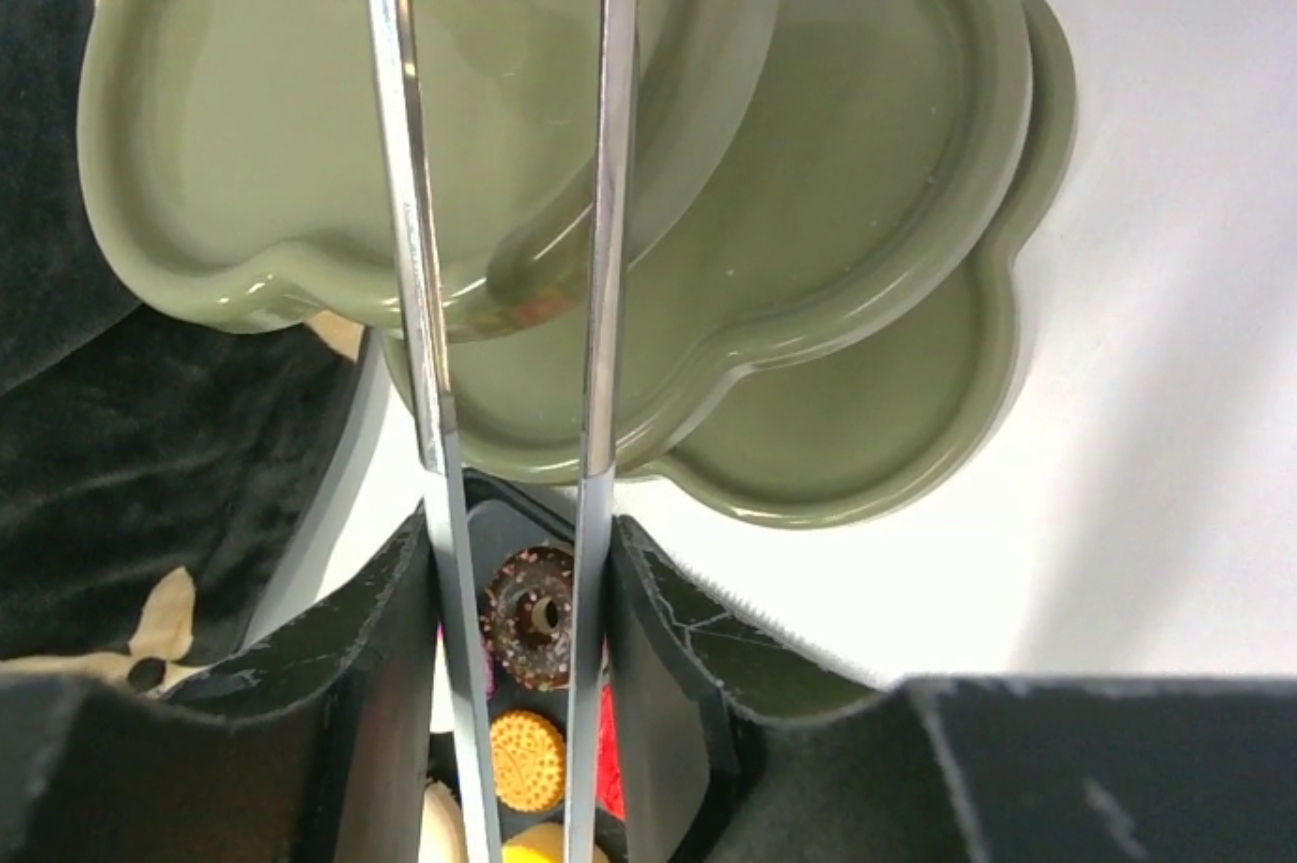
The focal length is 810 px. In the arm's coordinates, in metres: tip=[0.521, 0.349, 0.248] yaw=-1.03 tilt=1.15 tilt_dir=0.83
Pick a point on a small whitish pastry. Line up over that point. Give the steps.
Small whitish pastry: at (443, 839)
Where the gripper would land: (820, 557)
Offset right in the image ≈ -0.185 m
Offset up in the image ≈ -0.136 m
Image right, in the arm's axes = (cos(yaw), sin(yaw)) = (cos(-1.03), sin(-1.03)) = (0.515, -0.857)
Image up, in the arm's axes = (-sin(yaw), cos(yaw)) = (0.857, 0.515)
Move = offset right × image right + offset up × image up = -0.185 × (0.515, -0.857) + (-0.136) × (0.857, 0.515) = (-0.212, 0.089) m
Goal = tip + move = (0.521, 0.349) + (-0.212, 0.089) = (0.309, 0.438) m
Length of the move = √((-0.212)² + 0.089²) = 0.230 m
Lined up to begin with (within 0.02 m)? 0.230 ≥ 0.02, so no
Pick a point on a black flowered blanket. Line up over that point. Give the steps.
Black flowered blanket: at (34, 458)
Where the gripper would land: (820, 557)
Offset right in the image ≈ -0.332 m
Offset up in the image ≈ 0.049 m
Image right, in the arm's axes = (cos(yaw), sin(yaw)) = (cos(-1.03), sin(-1.03)) = (0.515, -0.857)
Image up, in the arm's axes = (-sin(yaw), cos(yaw)) = (0.857, 0.515)
Move = offset right × image right + offset up × image up = -0.332 × (0.515, -0.857) + 0.049 × (0.857, 0.515) = (-0.129, 0.310) m
Goal = tip + move = (0.521, 0.349) + (-0.129, 0.310) = (0.392, 0.659) m
Length of the move = √((-0.129)² + 0.310²) = 0.336 m
Lined up to begin with (within 0.02 m)? 0.336 ≥ 0.02, so no
